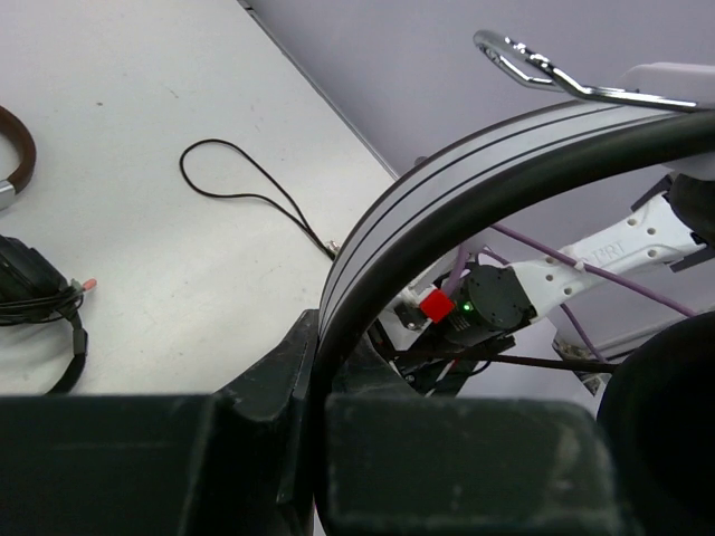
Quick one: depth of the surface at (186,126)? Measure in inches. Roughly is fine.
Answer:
Somewhere near 26 inches.
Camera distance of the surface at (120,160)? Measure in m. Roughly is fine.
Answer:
Close to 0.57 metres.
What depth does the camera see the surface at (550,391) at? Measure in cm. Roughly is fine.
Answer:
Approximately 79 centimetres.
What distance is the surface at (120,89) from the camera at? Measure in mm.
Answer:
It's 619 millimetres away.
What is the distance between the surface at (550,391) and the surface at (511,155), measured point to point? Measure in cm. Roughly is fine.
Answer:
It comes to 82 centimetres.
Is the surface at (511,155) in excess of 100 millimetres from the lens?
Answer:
No
